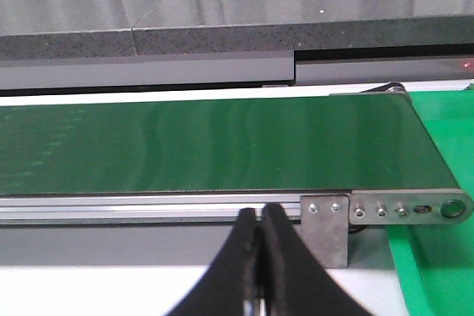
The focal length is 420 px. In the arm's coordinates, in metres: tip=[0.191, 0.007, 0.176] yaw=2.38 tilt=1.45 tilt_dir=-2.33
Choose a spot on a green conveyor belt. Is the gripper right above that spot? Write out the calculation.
Green conveyor belt: pixel (200, 142)
Spot straight below the gripper: below the image
Offset right in the image: about -0.056 m
Offset up in the image: about 0.218 m
Image right, in the arm's axes = (cos(yaw), sin(yaw)) = (cos(2.38), sin(2.38)) = (-0.724, 0.690)
Image up, in the arm's axes = (-sin(yaw), cos(yaw)) = (-0.690, -0.724)
Move = offset right * image right + offset up * image up = -0.056 * (-0.724, 0.690) + 0.218 * (-0.690, -0.724) = (-0.110, -0.196) m
Target = tip + move = (0.191, 0.007) + (-0.110, -0.196) = (0.081, -0.189) m
Distance to move = sqrt((-0.110)^2 + (-0.196)^2) = 0.225 m
Lined up (within 0.02 m)? 0.225 >= 0.02, so no
